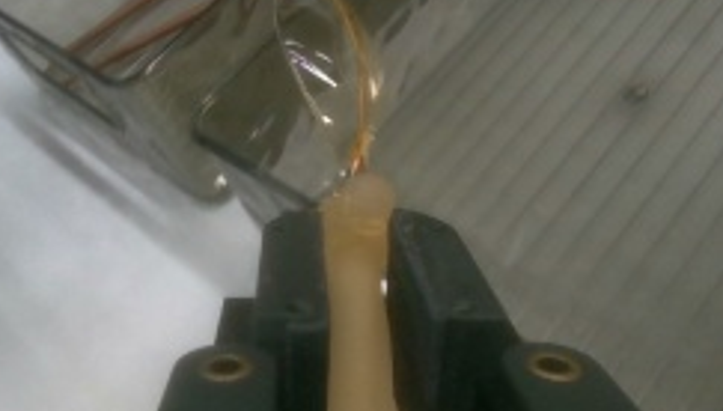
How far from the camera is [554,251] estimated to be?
22.5 centimetres

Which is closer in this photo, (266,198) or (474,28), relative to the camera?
(266,198)

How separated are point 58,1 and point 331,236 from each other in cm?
27.4

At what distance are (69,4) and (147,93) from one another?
161mm

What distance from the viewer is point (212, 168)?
0.248 metres

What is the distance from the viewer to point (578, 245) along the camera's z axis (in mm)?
225

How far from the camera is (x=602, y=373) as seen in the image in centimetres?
7.0

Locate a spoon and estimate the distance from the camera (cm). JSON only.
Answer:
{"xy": [343, 215], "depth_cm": 12.1}

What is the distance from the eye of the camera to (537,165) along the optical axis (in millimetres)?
243

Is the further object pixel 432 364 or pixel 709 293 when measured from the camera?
pixel 709 293

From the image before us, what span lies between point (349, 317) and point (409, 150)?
17.0cm

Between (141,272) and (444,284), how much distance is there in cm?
19.7

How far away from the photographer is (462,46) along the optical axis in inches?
11.08

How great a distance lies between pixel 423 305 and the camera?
0.080m

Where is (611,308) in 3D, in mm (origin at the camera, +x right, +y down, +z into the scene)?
(78, 32, 211)

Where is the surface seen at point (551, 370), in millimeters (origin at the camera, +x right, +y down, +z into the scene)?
(21, 18, 73)

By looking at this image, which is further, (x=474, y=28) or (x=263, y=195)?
(x=474, y=28)

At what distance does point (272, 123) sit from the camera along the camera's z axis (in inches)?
8.33
